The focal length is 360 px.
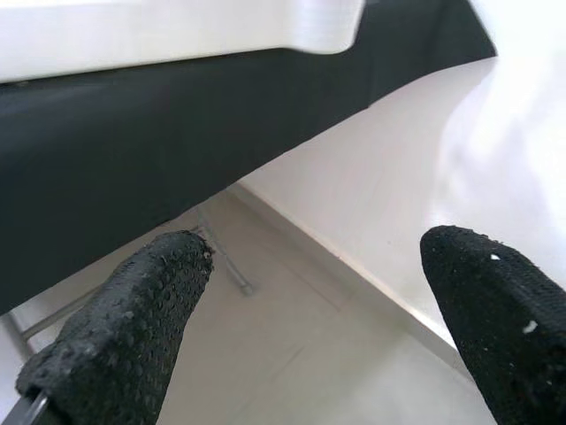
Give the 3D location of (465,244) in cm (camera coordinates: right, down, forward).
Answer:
(4.1, 0.7, 8.3)

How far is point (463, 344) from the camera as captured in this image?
8.1cm

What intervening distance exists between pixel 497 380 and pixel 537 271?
23 millimetres

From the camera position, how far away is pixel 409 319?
925 millimetres

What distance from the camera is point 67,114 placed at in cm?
21.1

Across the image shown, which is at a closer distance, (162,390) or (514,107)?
(162,390)

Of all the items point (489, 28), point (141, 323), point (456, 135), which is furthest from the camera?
point (456, 135)

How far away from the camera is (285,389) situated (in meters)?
0.85

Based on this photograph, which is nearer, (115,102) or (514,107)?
(115,102)

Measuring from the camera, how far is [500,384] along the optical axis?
0.223ft

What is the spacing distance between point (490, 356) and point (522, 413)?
0.41 inches

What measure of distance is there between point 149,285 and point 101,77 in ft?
0.68

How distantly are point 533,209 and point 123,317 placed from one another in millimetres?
639

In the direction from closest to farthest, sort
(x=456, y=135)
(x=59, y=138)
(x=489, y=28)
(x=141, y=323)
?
1. (x=141, y=323)
2. (x=59, y=138)
3. (x=489, y=28)
4. (x=456, y=135)

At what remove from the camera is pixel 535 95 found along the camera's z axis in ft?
1.56

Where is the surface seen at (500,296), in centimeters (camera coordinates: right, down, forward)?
(4.1, 1.6, 6.8)

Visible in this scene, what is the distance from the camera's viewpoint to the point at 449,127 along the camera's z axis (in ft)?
1.91

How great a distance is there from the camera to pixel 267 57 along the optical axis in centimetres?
29.0

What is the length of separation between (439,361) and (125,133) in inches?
37.73

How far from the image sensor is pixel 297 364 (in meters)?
0.89

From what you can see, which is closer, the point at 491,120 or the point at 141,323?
the point at 141,323

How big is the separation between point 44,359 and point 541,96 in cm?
58.8

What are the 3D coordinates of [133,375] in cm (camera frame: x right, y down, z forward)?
(-2.7, 2.8, 6.2)
